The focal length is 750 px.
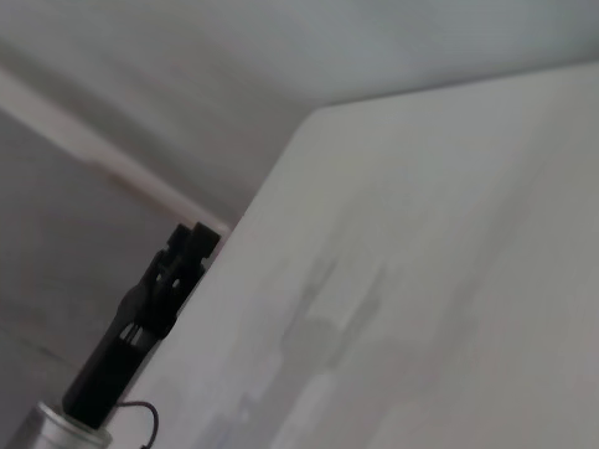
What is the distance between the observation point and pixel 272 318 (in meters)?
0.645

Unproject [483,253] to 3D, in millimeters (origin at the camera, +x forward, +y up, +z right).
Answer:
(485, -19, 118)

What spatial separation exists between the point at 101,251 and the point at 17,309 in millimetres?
182

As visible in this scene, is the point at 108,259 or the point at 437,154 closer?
the point at 437,154

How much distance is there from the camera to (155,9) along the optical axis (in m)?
0.759

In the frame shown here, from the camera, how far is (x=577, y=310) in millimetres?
404

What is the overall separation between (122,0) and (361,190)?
33.5cm

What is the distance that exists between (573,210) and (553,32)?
14.8cm

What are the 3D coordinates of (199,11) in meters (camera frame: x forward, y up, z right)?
(0.727, 0.208, -0.098)

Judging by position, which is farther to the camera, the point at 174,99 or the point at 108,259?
the point at 108,259

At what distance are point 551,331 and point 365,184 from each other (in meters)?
0.272

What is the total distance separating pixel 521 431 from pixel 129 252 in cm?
106.9

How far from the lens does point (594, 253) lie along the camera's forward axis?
417 mm

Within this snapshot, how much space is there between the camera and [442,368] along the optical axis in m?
0.455

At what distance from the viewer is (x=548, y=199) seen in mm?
469

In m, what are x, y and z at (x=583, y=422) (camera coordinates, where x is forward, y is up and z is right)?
(0.364, -0.094, 0.134)

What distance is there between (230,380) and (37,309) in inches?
33.12

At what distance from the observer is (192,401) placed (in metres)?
0.673

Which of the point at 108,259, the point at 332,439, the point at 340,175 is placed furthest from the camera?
the point at 108,259

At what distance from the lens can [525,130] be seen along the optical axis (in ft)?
1.722

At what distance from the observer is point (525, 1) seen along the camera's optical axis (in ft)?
1.670

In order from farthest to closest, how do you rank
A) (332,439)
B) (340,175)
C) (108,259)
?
(108,259) → (340,175) → (332,439)

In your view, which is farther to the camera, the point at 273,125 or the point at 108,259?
the point at 108,259
